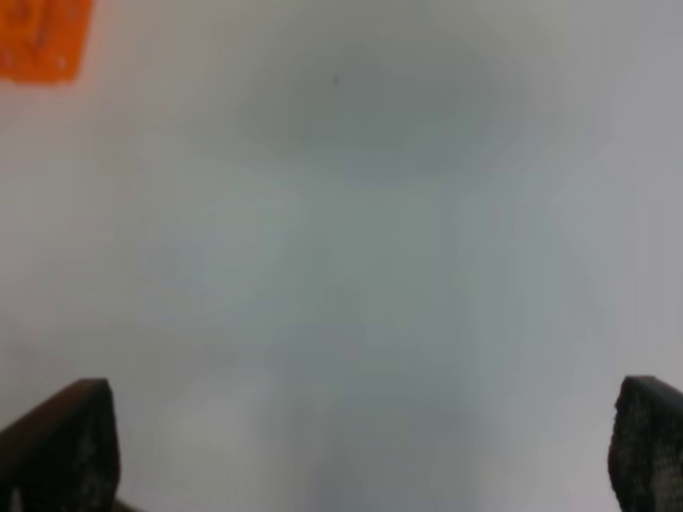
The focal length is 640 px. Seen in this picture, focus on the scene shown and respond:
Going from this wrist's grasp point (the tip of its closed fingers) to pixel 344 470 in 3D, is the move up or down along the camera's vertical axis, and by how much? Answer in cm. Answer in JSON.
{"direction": "down", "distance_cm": 7.2}

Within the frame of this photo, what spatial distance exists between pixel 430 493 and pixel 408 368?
60mm

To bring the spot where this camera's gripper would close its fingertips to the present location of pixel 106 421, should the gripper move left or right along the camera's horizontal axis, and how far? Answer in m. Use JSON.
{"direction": "left", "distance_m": 0.046}

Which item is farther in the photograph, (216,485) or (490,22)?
(490,22)

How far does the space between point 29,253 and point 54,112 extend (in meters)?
0.080

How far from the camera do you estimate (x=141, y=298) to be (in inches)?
13.31

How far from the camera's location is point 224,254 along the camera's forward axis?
33.9 centimetres

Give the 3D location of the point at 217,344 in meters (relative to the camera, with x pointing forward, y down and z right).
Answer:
(0.331, 0.043, -0.063)

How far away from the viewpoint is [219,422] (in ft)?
1.063

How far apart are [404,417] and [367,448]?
2.4 centimetres

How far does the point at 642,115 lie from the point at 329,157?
16.9 cm

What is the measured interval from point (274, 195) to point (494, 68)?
13.9 cm

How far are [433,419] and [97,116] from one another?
244 millimetres

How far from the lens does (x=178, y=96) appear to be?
0.360 meters

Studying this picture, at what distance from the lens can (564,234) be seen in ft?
1.095

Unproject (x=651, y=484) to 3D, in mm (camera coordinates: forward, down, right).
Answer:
(108, 37, 52)

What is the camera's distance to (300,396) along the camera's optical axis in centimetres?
32.4

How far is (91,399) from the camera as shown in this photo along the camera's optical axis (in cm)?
10.7

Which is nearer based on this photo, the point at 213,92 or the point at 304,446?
the point at 304,446

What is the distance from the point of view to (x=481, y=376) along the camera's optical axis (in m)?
0.322

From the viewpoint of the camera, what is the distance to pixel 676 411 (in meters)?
0.102

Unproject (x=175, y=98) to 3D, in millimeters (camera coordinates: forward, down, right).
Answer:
(360, -90, -91)

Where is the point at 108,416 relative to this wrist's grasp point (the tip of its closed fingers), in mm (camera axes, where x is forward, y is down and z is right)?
(-6, -3, -45)

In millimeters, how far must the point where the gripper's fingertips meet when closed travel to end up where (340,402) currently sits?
206

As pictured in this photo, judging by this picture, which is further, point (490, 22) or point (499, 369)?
point (490, 22)
